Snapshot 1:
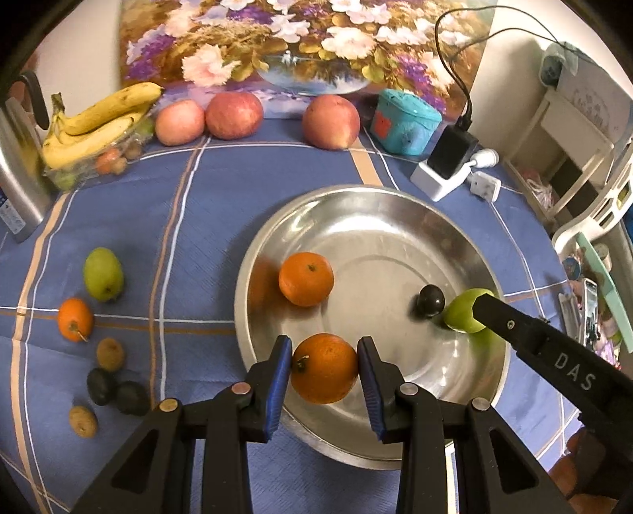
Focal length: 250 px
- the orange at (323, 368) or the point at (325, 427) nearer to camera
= orange at (323, 368)
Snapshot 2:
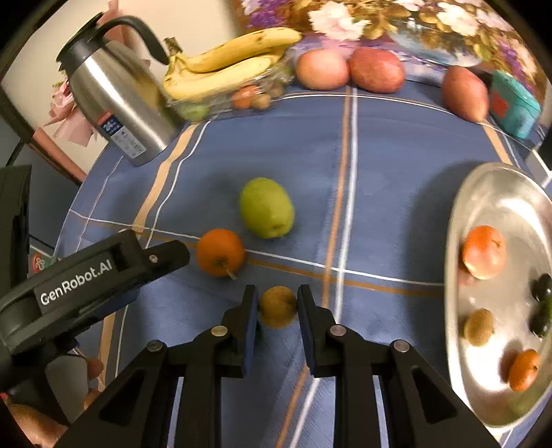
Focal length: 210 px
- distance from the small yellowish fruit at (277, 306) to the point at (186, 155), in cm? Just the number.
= 23.0
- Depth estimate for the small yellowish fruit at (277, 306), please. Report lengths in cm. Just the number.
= 11.7
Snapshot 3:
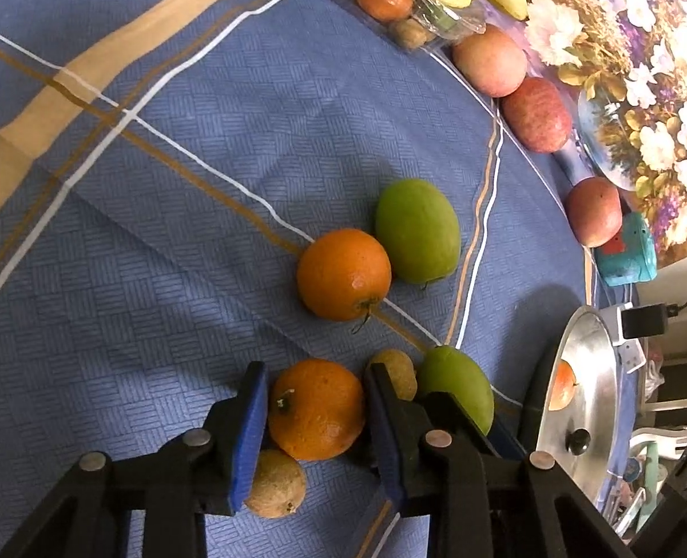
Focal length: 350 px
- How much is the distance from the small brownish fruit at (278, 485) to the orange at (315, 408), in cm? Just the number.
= 3.1
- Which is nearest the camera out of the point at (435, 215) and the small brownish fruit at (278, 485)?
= small brownish fruit at (278, 485)
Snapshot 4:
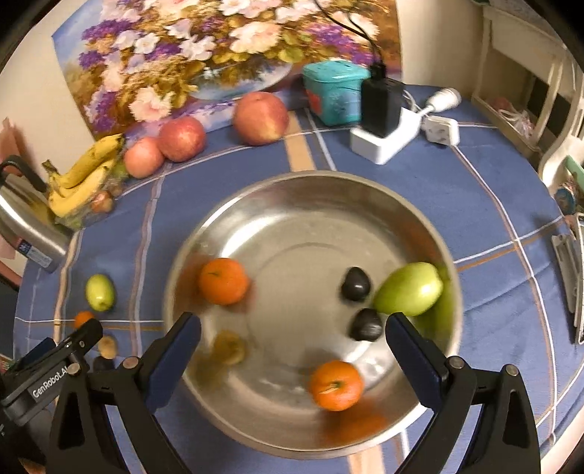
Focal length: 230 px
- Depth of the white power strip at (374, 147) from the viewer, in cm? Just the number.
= 23.7
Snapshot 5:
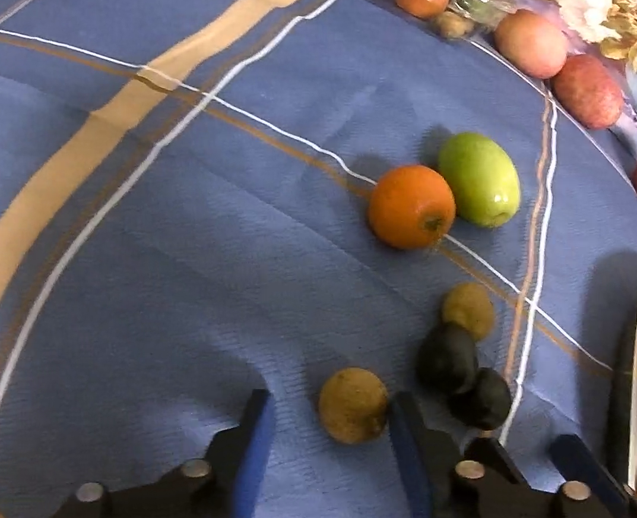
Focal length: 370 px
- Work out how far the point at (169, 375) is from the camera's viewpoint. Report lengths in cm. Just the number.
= 11.5
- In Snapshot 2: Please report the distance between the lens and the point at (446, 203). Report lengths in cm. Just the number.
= 13.4
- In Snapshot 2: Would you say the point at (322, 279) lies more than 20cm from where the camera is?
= no
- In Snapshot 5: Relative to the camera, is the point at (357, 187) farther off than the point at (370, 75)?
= no
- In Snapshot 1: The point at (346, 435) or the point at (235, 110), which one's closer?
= point at (346, 435)
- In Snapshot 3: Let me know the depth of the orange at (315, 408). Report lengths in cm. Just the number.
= 10.4
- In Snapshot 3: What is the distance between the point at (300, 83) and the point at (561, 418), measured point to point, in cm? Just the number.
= 33.3
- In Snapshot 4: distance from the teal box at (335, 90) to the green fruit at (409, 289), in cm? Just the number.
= 25.4
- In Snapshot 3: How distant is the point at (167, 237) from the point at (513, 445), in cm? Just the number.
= 18.2
